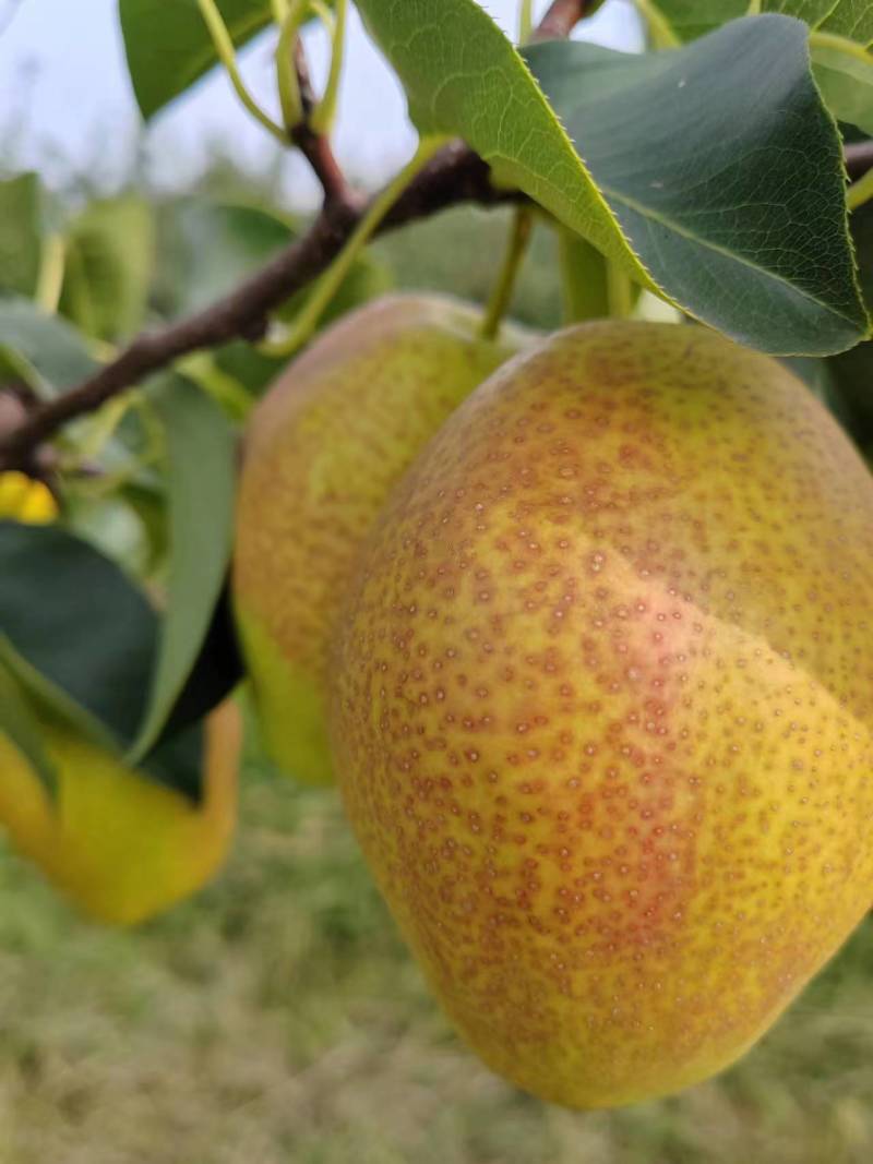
distance from the green leaf located at (191, 540) to the pear located at (335, 490)? Reply in plain English.
=> The vector from the green leaf located at (191, 540) to the pear located at (335, 490) has a length of 35 mm.
Report the depth value at the green leaf located at (191, 540). Reply in plain English.
=> The picture puts the green leaf located at (191, 540) at a depth of 320 mm.
